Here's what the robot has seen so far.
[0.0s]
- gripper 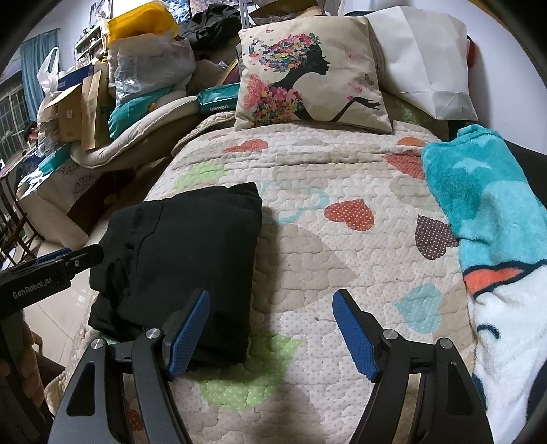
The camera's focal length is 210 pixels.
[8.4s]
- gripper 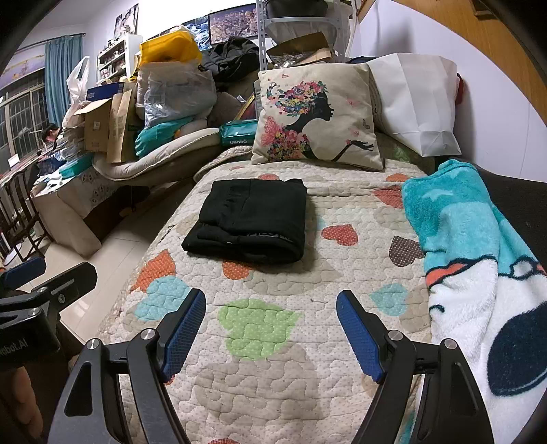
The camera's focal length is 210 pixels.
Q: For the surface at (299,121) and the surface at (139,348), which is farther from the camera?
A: The surface at (299,121).
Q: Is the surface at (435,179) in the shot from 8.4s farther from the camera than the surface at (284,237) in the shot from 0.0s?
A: Yes.
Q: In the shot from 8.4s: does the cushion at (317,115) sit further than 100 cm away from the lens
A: No.
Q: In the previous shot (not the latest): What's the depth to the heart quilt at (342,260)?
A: 21.0 cm.
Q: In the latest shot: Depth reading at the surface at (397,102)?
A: 45.1 cm.
